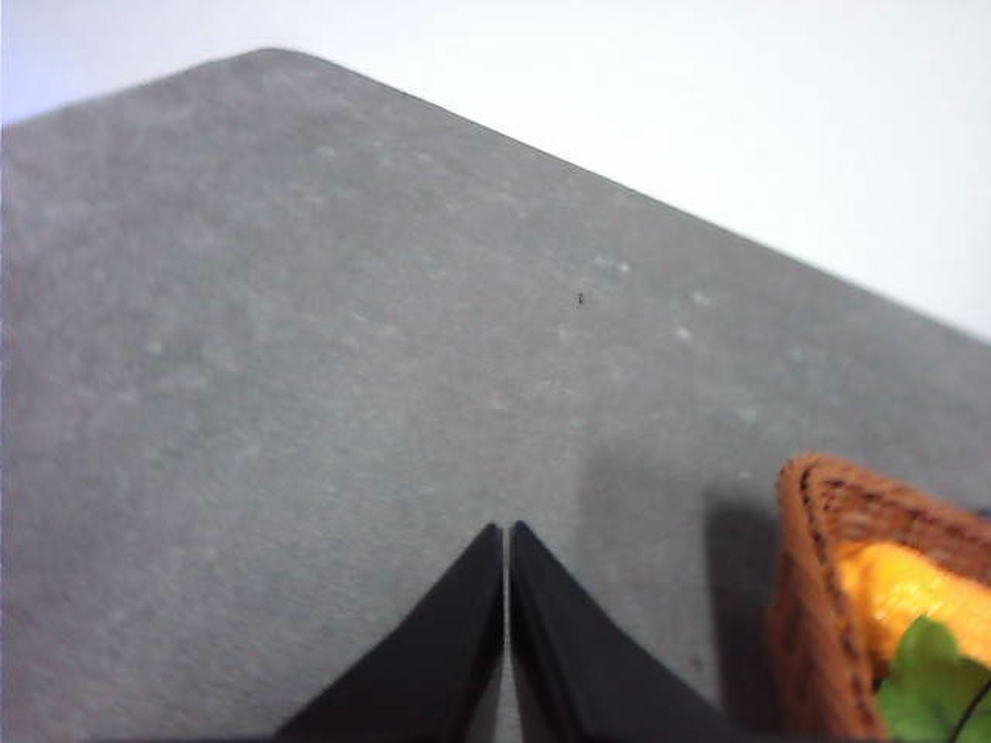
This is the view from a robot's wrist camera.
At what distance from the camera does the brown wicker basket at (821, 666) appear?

The depth is 212 mm.

